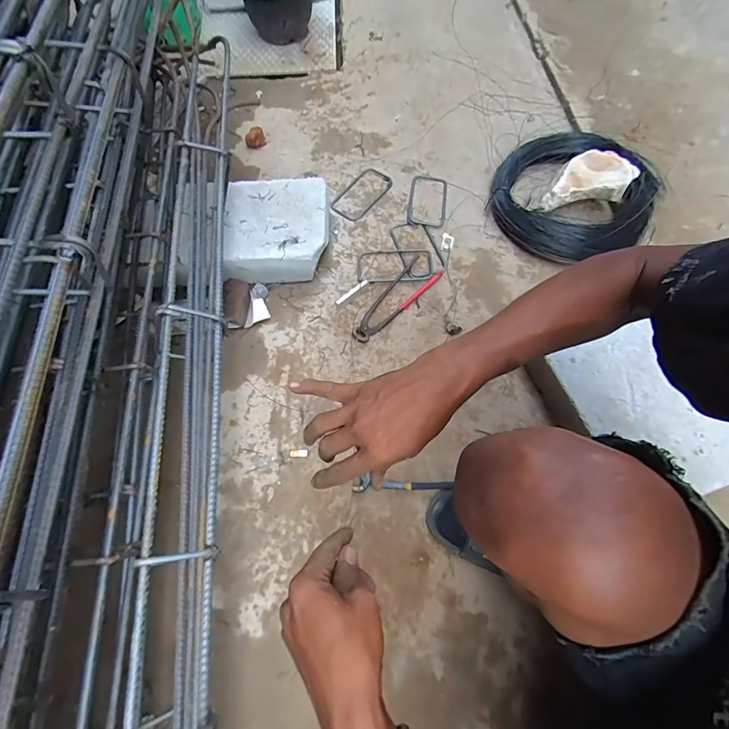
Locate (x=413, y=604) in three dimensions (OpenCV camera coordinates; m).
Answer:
(0.068, 0.332, 0.555)

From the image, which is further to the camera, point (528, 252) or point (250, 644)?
point (528, 252)

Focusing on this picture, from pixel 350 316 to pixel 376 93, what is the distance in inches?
25.52

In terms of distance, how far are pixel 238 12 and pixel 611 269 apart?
1.263 m

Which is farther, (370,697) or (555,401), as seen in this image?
(555,401)

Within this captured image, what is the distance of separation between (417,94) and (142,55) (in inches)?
24.72

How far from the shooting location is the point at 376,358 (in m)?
0.706

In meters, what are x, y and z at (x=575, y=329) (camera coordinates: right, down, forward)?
(0.194, -0.032, 0.369)

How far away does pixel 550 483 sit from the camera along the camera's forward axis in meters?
0.210

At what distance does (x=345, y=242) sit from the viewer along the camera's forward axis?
0.813m

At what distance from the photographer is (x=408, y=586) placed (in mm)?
565

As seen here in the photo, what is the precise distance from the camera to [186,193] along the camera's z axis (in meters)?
0.653

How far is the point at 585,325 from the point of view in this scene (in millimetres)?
370

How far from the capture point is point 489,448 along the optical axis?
250mm

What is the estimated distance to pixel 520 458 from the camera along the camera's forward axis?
0.227 meters

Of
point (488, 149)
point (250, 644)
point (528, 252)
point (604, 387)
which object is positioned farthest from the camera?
point (488, 149)

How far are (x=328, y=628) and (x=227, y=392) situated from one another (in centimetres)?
47.9

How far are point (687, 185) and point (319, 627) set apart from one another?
1.035 metres

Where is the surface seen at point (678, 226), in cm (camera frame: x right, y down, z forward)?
(62.1, -27.2, 79.2)

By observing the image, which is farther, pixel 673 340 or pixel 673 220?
pixel 673 220

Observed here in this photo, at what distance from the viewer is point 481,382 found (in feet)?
1.135

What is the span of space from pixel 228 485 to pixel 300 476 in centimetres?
11.4

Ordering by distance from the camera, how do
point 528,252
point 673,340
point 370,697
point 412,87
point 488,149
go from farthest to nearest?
point 412,87 → point 488,149 → point 528,252 → point 673,340 → point 370,697
